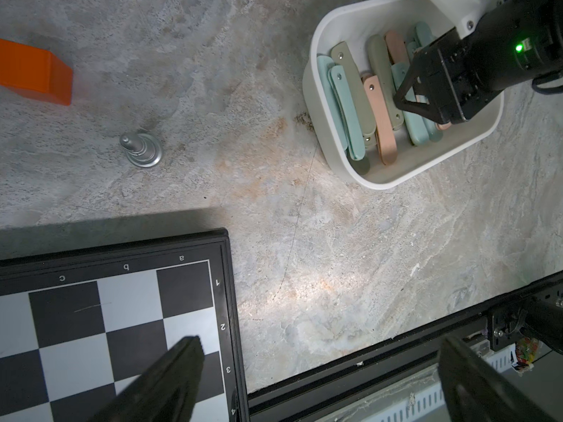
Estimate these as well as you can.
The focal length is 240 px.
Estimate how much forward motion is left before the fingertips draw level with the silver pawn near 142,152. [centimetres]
13.2
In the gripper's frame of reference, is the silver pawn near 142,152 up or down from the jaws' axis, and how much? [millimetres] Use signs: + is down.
-39
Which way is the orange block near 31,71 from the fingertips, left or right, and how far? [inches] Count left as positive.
8.0
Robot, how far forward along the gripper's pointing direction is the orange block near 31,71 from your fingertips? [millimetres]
133
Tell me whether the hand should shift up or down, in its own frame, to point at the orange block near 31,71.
up
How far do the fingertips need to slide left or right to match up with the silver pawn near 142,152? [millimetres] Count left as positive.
141
